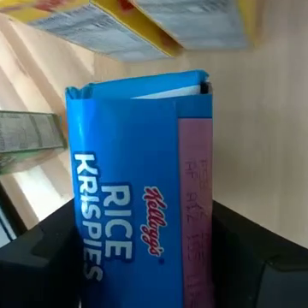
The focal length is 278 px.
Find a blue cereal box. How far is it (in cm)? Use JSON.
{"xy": [137, 188], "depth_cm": 6.9}
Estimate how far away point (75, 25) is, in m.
0.124
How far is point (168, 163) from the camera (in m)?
0.068
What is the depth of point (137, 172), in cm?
6.8
